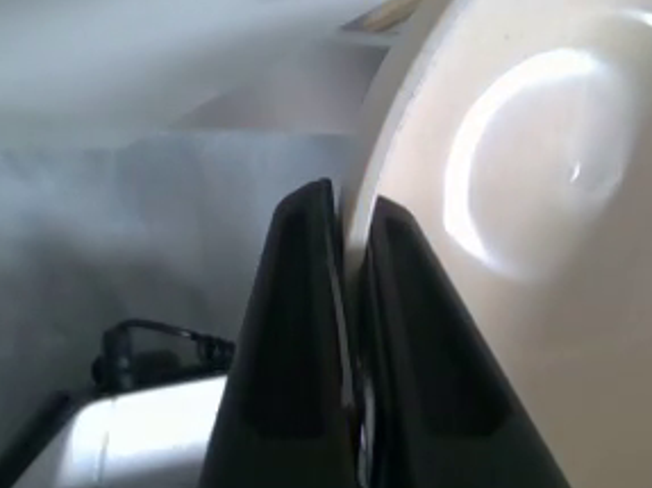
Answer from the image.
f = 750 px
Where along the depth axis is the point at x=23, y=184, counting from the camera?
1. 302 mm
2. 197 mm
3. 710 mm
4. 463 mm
3.
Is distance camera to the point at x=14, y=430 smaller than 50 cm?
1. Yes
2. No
2.
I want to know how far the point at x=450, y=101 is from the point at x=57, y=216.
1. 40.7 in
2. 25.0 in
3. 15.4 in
2.
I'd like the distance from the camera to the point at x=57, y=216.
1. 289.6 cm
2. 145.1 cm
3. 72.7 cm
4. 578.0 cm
3.
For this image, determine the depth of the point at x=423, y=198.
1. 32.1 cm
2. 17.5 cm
2.
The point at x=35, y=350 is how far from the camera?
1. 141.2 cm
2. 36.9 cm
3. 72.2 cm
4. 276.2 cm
3.
